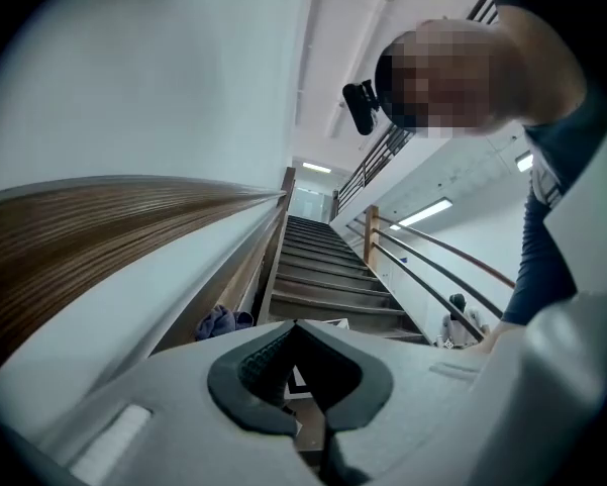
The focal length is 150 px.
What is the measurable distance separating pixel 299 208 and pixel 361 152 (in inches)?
126.24

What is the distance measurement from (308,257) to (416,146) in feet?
5.985

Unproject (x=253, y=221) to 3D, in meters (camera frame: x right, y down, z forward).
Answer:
(-0.268, -0.114, 0.783)

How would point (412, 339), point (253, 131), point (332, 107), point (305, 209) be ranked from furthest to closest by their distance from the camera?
1. point (305, 209)
2. point (332, 107)
3. point (412, 339)
4. point (253, 131)

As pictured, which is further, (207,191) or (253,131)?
(253,131)

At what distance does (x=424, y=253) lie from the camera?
2361mm

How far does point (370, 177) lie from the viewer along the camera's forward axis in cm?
272.5

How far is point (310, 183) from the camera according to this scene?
6.549m

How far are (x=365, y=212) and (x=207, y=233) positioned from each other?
2.575m

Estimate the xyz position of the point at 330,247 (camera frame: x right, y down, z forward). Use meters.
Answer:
(0.439, 0.064, 2.430)

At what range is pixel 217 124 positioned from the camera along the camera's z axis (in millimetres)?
227

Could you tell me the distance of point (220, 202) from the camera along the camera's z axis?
0.174 metres

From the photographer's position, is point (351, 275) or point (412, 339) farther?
point (351, 275)

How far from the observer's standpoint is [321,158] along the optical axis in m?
4.756

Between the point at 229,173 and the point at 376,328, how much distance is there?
1365mm

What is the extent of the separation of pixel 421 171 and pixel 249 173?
187.9cm

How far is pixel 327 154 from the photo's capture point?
4784 mm

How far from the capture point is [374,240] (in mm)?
2091

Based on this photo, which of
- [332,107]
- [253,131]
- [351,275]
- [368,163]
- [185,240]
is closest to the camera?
[185,240]

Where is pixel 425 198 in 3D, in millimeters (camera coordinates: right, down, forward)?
(1940, -717, 2017)

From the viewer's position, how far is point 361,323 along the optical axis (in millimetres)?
1056

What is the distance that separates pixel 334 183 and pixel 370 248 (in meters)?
4.940
